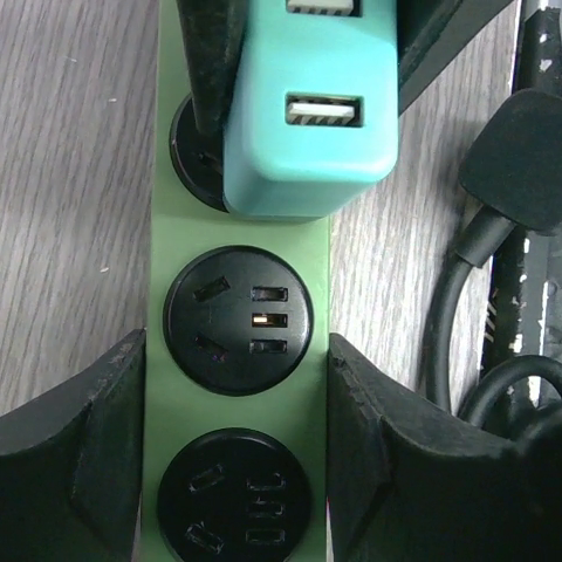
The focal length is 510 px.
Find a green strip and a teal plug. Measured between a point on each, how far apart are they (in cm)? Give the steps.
Green strip: at (187, 412), depth ≈ 12.3 cm
Teal plug: at (312, 135), depth ≈ 8.0 cm
Difference in the image plane ≈ 6.0 cm
Depth difference = 12.3 - 8.0 = 4.3 cm
Distance = √(difference in the image plane² + depth difference²) = √(6.0² + 4.3²) = 7.4 cm
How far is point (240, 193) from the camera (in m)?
0.10
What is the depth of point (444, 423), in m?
0.08
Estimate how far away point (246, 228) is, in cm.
12.6
